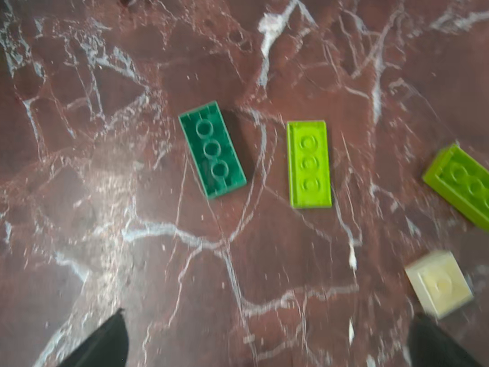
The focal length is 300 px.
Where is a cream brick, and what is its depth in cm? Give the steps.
Location: (439, 283)
Edge pixels: (416, 295), (461, 272)
Apparent size = √((461 − 416)² + (295 − 272)²) = 51 px
Physical size ≈ 3.8 cm
Depth = focal length × physical size / apparent size = 300 × 3.8 / 51 = 22.4 cm
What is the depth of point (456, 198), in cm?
24.5
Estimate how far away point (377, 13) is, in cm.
28.7
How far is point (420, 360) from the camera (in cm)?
8.8
